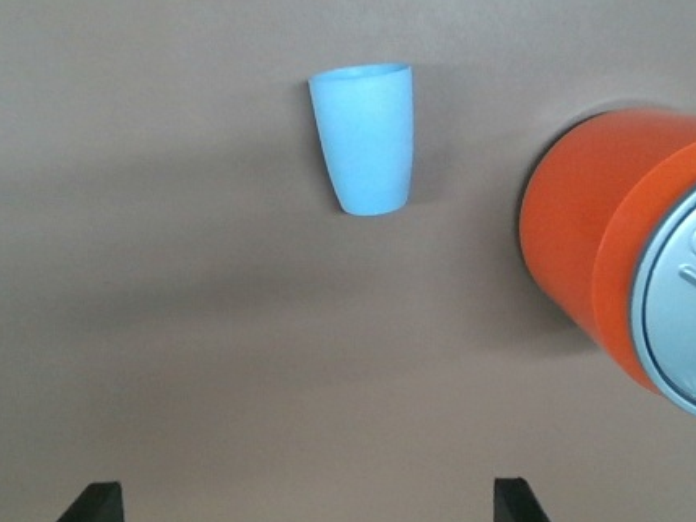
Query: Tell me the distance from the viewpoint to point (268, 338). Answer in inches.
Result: 22.6 inches
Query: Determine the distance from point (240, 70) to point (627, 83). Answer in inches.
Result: 12.4 inches
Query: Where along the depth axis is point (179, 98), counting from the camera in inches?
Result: 20.1 inches
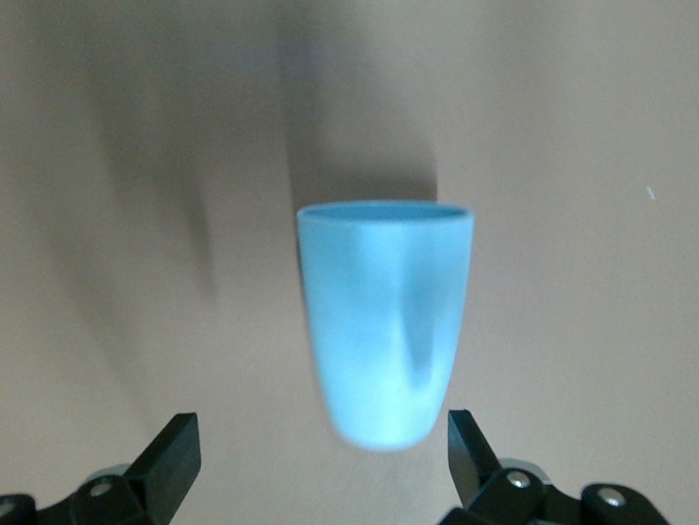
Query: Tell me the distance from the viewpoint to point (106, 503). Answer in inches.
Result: 3.8 inches
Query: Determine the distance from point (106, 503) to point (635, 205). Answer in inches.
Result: 10.6 inches
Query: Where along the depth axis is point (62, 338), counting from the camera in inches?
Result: 9.4 inches
